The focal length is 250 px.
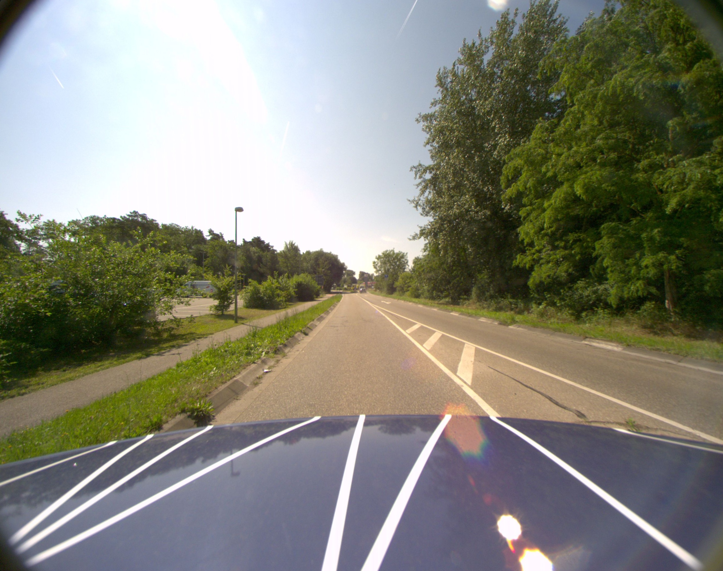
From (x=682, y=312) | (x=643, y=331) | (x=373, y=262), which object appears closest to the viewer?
(x=643, y=331)

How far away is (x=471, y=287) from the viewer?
21.2 m

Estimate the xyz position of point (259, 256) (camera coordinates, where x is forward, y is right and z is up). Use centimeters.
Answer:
(7709, -3144, 972)

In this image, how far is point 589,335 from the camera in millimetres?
7786

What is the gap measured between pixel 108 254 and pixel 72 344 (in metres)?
3.48

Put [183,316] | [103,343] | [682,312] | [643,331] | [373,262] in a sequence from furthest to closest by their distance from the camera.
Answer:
[373,262], [183,316], [682,312], [103,343], [643,331]

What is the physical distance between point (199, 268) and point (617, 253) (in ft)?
231

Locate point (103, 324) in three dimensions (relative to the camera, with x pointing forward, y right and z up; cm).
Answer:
(809, -828, -117)

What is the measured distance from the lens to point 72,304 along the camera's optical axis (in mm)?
7165

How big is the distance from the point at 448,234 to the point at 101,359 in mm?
18635

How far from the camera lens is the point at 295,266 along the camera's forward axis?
73.6 m

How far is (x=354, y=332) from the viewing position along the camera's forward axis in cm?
954

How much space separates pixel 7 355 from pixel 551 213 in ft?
51.8

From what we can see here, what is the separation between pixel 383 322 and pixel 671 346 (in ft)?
28.7

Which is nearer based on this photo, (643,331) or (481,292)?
(643,331)

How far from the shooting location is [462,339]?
804 cm

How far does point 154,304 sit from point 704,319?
19.6 m

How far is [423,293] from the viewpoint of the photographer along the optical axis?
89.6 feet

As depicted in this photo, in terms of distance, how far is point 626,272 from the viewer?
7.64 metres

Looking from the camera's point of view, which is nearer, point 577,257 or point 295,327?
point 295,327

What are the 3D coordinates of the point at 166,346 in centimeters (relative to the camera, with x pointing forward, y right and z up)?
(901, -695, -206)

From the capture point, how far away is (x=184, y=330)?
11.8m
